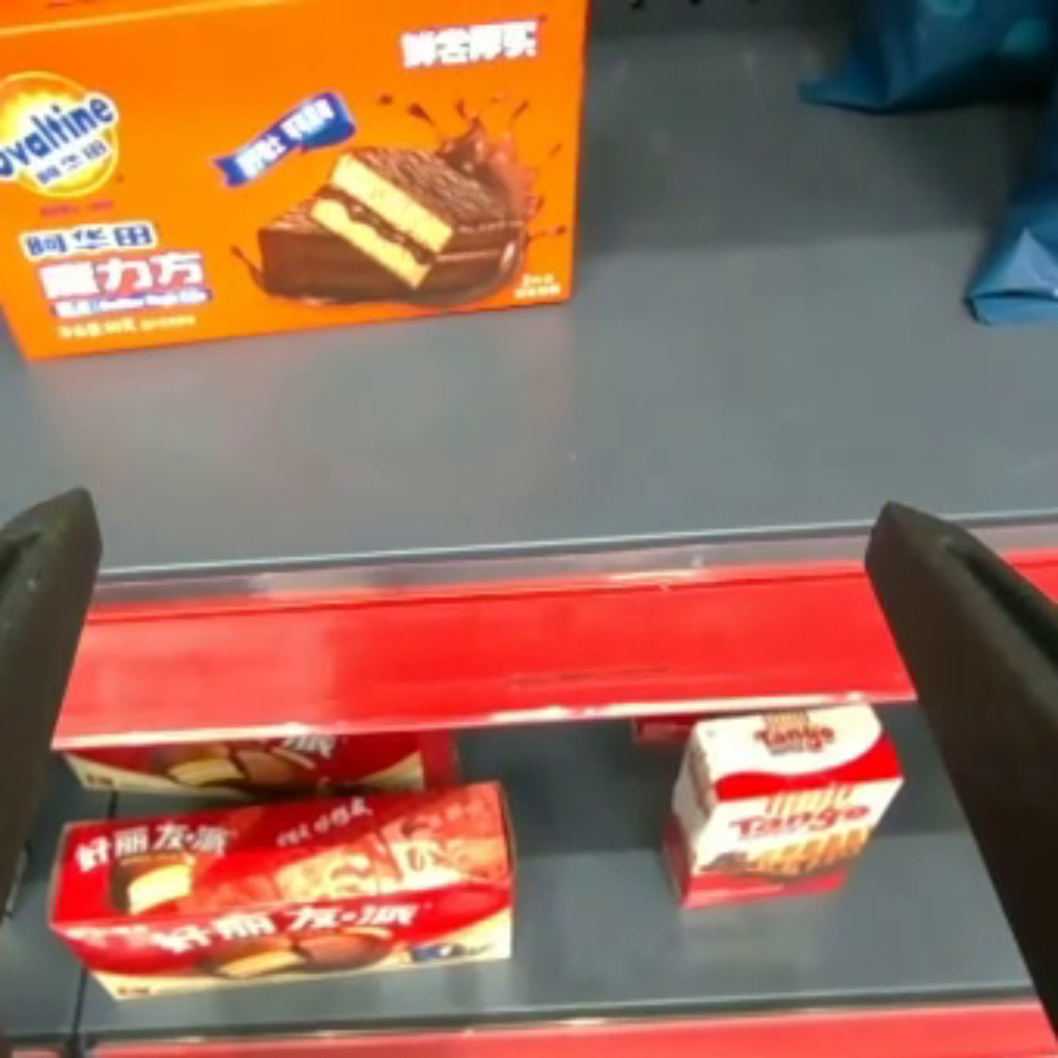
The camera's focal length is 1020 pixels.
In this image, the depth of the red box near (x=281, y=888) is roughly 525 millimeters.
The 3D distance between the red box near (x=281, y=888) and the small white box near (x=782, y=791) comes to 265 millimeters.
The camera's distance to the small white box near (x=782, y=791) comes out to 529 millimeters.
